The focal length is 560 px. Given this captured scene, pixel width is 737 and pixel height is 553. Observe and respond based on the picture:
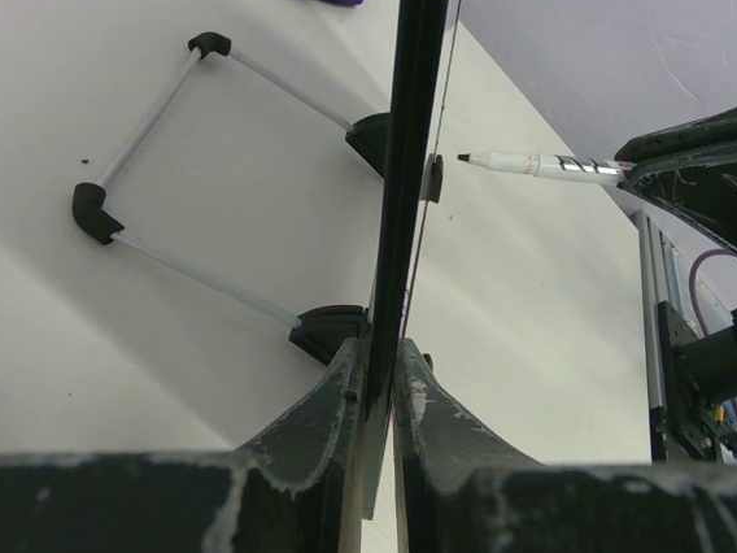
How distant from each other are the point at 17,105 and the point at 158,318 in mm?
102

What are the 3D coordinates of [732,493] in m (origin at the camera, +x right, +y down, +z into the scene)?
(0.022, 0.013, 0.032)

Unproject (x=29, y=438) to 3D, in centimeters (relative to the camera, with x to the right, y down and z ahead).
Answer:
(-10.3, 4.9, 17.1)

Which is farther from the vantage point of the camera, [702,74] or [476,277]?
[702,74]

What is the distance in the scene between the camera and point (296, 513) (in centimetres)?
4.5

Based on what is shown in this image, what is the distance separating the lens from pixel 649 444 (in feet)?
1.433

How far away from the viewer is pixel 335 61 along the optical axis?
41.1cm

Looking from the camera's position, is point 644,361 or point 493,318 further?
point 644,361

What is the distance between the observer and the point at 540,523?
3.1cm

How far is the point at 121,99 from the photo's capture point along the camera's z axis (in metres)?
0.262

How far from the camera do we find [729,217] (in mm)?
235

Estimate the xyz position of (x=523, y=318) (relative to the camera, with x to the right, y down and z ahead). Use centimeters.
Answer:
(11.4, 3.1, 40.7)

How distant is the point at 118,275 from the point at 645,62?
68.1cm

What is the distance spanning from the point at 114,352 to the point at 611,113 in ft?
2.288

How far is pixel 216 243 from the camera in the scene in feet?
0.839

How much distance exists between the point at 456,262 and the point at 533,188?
0.674 feet

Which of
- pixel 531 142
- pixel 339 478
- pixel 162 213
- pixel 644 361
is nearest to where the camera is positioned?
pixel 339 478

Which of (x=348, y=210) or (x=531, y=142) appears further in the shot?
(x=531, y=142)

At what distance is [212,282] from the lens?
243 mm

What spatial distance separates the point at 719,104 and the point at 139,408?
2.420ft

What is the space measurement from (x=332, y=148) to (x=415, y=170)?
273 mm

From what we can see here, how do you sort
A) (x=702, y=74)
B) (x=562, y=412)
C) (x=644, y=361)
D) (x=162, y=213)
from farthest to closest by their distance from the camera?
(x=702, y=74)
(x=644, y=361)
(x=562, y=412)
(x=162, y=213)

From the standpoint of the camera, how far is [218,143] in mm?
289
